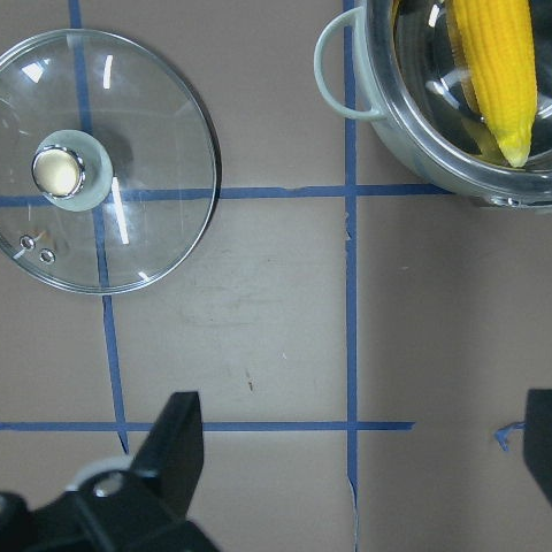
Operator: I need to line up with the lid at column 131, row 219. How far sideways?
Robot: left 19.9 cm
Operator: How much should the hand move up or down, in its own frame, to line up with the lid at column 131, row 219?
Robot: up 1.8 cm
